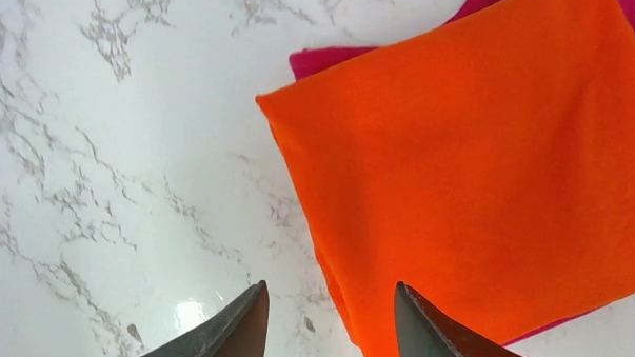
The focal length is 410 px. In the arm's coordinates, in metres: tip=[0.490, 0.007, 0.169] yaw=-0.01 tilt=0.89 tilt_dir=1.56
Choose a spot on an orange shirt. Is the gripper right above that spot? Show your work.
Orange shirt: at (483, 164)
Spot straight below the gripper: (331, 277)
Offset right in the image ≈ 0.092 m
Offset up in the image ≈ 0.068 m
Image right, in the arm's axes = (cos(yaw), sin(yaw)) = (cos(-0.01), sin(-0.01)) = (1.000, -0.010)
Image up, in the arm's axes = (-sin(yaw), cos(yaw)) = (0.010, 1.000)
Move = offset right · image right + offset up · image up = 0.092 · (1.000, -0.010) + 0.068 · (0.010, 1.000) = (0.093, 0.067) m
Target = tip + move = (0.490, 0.007) + (0.093, 0.067) = (0.583, 0.074) m
Length of the move = √(0.093² + 0.067²) = 0.115 m
Lined up (within 0.02 m)? 0.115 ≥ 0.02, so no
